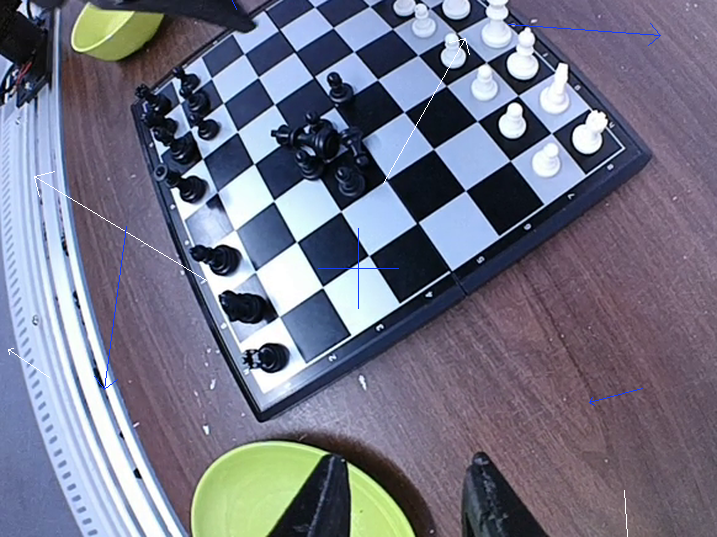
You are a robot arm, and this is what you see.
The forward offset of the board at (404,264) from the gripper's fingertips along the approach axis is 14.2 cm.
